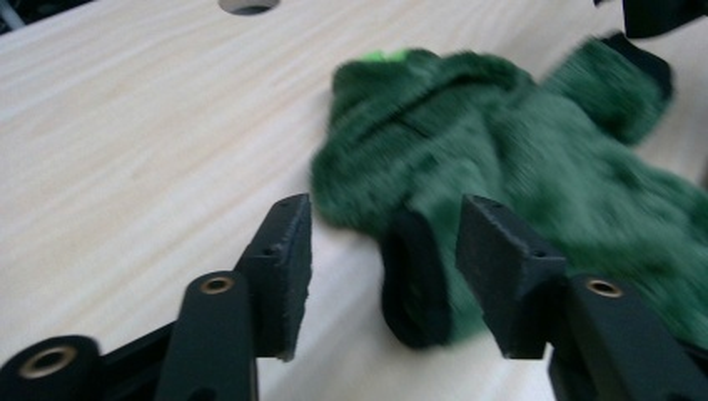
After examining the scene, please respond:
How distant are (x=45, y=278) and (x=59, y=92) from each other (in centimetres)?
13.2

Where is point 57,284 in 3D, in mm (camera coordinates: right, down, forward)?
(-130, 37, 158)

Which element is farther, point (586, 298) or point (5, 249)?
point (5, 249)

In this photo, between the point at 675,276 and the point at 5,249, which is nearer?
the point at 675,276

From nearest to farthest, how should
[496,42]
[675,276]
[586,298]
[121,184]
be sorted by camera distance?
1. [586,298]
2. [675,276]
3. [121,184]
4. [496,42]

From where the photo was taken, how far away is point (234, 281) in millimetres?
69

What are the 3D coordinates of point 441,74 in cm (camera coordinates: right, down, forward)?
(4.5, -6.5, 18.5)

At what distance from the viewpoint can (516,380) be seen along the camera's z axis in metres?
0.143

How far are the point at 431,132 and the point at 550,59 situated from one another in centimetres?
15.0

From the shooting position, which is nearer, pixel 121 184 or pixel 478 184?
pixel 478 184

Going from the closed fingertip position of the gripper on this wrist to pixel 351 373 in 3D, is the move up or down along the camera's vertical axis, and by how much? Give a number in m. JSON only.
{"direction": "down", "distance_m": 0.060}

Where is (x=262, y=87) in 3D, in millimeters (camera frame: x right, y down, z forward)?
(-59, -74, 235)

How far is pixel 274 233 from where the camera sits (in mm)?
81

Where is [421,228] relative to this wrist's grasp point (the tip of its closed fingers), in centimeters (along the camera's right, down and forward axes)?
(1.4, 0.2, 1.3)

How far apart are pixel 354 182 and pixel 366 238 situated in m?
0.027

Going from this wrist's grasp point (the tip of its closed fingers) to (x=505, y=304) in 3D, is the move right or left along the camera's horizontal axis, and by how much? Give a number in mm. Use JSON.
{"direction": "right", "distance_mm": 23}

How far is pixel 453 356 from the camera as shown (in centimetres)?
14.7

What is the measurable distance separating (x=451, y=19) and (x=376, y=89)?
149 millimetres

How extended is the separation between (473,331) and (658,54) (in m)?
0.277

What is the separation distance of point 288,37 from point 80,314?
215mm

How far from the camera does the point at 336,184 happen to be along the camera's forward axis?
0.178 meters

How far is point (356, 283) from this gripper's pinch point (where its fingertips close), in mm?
58

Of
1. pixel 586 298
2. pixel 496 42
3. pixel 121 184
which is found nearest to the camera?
pixel 586 298

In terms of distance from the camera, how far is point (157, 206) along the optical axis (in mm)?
182

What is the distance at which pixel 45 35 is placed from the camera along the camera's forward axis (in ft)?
0.847

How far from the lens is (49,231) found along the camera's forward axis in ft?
0.565

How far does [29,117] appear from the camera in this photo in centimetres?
21.3
